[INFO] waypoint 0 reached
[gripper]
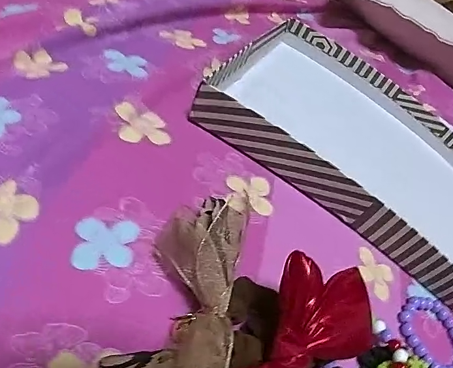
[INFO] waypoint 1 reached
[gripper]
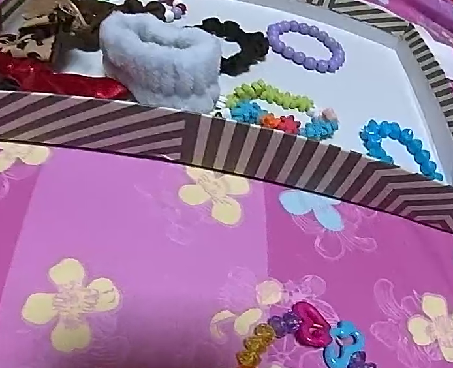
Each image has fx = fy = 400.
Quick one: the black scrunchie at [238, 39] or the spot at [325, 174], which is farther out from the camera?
The black scrunchie at [238, 39].
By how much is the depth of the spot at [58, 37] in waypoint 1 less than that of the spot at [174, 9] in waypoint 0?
17.7 cm.
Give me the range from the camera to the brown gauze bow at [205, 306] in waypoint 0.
18.7 cm.
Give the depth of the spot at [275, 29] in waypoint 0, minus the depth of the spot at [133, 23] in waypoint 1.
18.1 cm.
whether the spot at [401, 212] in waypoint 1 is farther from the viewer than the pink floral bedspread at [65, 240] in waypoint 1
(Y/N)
Y.
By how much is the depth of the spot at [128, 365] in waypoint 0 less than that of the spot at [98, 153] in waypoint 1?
4.7 cm.
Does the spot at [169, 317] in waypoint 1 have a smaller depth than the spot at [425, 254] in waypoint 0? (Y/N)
Y.
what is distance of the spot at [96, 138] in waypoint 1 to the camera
19.8 cm.
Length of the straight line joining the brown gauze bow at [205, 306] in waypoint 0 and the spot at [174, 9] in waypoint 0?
32.8 cm.
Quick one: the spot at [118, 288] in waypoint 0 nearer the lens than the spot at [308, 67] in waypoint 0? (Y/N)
Y.
